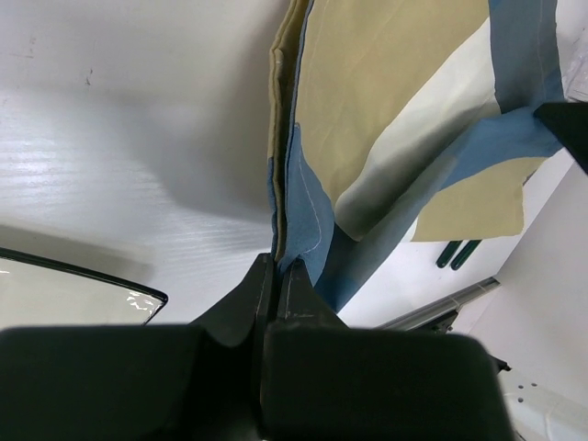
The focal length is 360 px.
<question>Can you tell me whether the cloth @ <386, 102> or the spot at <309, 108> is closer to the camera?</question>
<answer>The spot at <309, 108>.</answer>
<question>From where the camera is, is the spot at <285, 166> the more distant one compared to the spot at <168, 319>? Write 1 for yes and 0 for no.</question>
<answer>0</answer>
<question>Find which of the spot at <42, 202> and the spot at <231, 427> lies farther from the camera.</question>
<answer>The spot at <42, 202>.</answer>
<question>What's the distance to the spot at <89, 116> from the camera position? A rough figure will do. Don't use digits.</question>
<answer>One hundred fifty-five millimetres.</answer>
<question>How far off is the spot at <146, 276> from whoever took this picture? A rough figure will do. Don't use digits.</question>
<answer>Two hundred twenty-three millimetres.</answer>
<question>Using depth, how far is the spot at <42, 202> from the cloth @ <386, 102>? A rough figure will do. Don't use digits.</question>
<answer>Two hundred nineteen millimetres.</answer>
